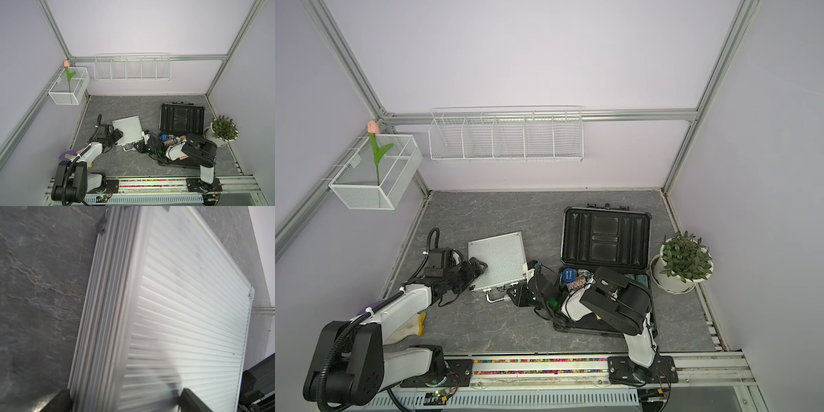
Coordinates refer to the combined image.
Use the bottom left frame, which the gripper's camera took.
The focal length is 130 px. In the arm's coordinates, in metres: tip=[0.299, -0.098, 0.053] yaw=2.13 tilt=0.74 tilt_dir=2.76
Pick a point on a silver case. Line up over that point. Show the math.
Silver case: pixel (186, 308)
Where the gripper would land: (122, 396)
Offset right in the picture ~ 0.042 m
Offset up in the picture ~ 0.060 m
Picture right, in the arm's axes = (cos(yaw), sin(yaw)) = (cos(2.13), sin(2.13)) = (-0.531, 0.848)
Picture up, in the arm's axes = (-sin(yaw), cos(yaw)) = (-0.848, -0.531)
Move = offset right * picture right + offset up * picture up = 0.042 * (-0.531, 0.848) + 0.060 * (-0.848, -0.531) = (-0.073, 0.004) m
New position = tip + move = (0.299, -0.098) + (-0.073, 0.004) = (0.226, -0.094) m
Length of the move = sqrt((-0.073)**2 + 0.004**2) = 0.073 m
Lined up to begin with (within 0.02 m)? 0.073 >= 0.02, so no
